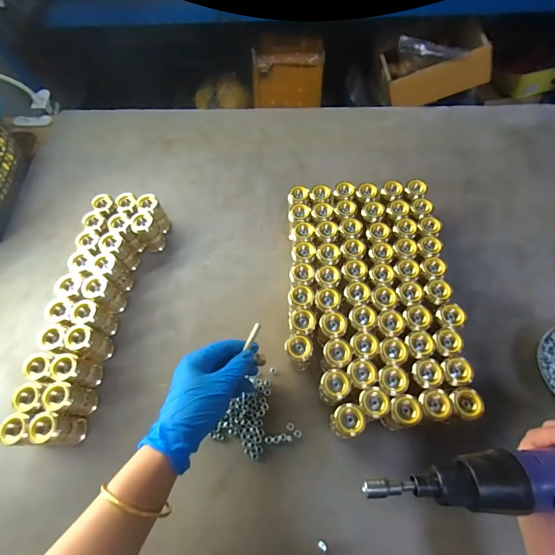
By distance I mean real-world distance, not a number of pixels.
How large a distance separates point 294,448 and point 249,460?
0.174ft

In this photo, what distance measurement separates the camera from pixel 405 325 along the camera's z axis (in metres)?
0.39

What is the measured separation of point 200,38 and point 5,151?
3.953 feet

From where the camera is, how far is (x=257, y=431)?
389 millimetres

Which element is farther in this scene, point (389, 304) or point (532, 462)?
point (389, 304)

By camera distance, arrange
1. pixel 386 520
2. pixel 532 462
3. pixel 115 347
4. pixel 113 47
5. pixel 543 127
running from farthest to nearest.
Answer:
pixel 113 47, pixel 543 127, pixel 115 347, pixel 386 520, pixel 532 462

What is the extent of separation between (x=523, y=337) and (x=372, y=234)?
236mm

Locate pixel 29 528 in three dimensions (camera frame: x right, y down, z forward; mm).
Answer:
(-276, 279, 366)

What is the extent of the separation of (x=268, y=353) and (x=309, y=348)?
2.97 inches

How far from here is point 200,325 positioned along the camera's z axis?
454 millimetres

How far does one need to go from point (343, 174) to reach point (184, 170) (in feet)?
0.90

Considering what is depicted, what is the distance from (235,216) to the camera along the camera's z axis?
526 millimetres

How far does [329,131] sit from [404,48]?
2.322ft

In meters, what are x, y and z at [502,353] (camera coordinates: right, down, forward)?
(0.290, 0.098, 0.423)

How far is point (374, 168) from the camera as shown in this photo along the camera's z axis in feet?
1.87

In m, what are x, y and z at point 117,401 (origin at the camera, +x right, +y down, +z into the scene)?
(-0.203, 0.158, 0.419)

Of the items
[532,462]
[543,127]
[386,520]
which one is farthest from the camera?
[543,127]

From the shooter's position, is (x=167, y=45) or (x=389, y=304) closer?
(x=389, y=304)

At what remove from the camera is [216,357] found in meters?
0.35

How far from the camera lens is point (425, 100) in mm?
1104

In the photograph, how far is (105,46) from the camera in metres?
1.33

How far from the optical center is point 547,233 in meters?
0.49
